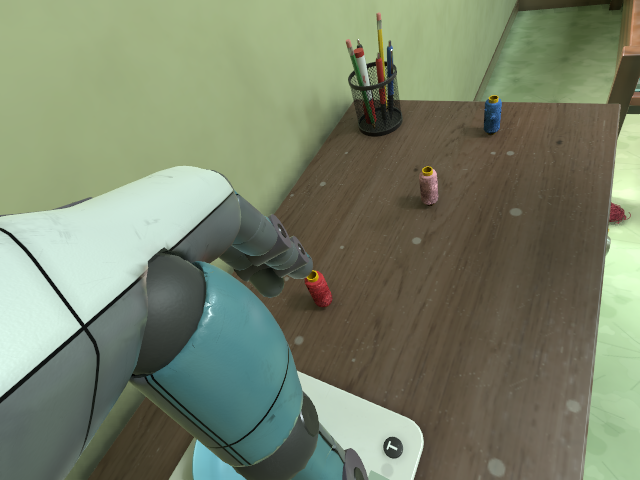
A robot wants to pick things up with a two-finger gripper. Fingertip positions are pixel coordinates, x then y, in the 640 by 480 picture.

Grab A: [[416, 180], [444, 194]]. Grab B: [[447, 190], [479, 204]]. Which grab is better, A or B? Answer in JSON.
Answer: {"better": "A", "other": "misses"}

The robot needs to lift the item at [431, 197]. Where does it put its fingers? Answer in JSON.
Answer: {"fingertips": [[412, 190], [445, 186]]}

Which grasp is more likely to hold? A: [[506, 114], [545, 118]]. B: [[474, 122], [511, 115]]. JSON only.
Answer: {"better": "B", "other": "misses"}

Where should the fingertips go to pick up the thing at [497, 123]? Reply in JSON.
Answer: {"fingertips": [[477, 117], [508, 115]]}

